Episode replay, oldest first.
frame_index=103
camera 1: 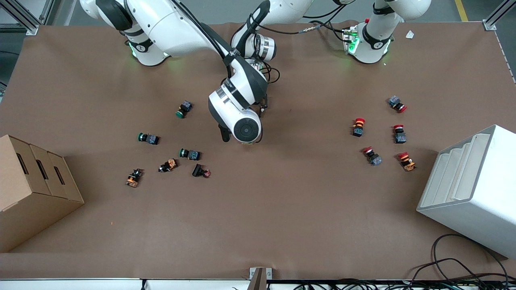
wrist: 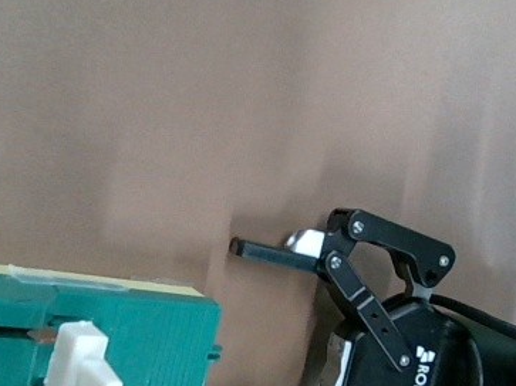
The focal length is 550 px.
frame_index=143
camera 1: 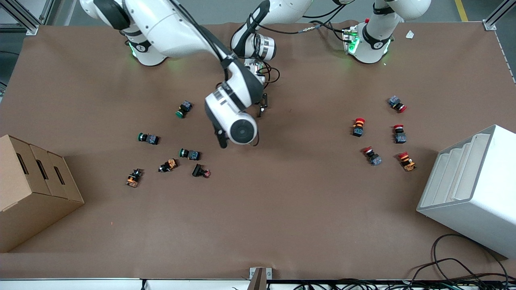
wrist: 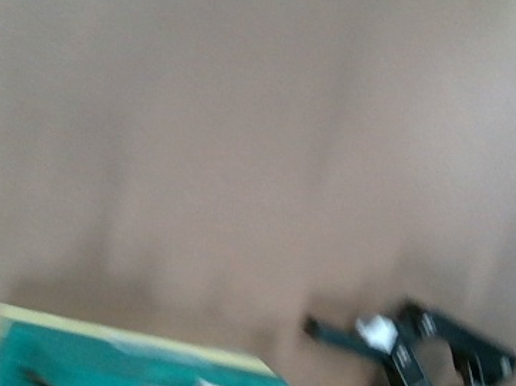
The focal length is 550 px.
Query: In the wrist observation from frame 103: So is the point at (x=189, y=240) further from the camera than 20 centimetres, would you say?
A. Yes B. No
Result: A
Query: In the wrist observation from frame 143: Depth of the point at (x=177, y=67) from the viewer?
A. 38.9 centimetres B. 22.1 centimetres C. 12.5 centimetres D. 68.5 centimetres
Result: B
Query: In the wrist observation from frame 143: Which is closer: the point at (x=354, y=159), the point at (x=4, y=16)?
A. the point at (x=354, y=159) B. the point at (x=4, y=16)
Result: B
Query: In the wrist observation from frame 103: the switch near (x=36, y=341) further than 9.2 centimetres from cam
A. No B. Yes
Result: B
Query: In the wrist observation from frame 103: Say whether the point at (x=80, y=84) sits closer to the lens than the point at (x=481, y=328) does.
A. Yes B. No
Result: A
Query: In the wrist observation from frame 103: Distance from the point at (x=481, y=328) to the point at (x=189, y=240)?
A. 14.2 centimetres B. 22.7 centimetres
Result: A
